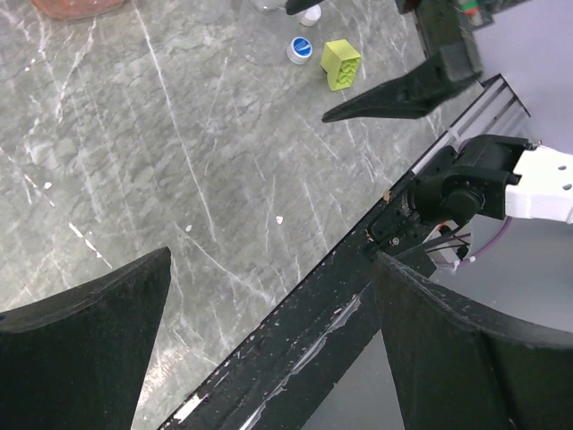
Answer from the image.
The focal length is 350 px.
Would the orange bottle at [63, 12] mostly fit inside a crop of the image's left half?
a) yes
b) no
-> a
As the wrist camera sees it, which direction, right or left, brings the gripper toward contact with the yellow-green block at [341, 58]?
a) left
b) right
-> b
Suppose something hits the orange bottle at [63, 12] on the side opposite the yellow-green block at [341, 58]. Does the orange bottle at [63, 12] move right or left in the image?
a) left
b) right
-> b
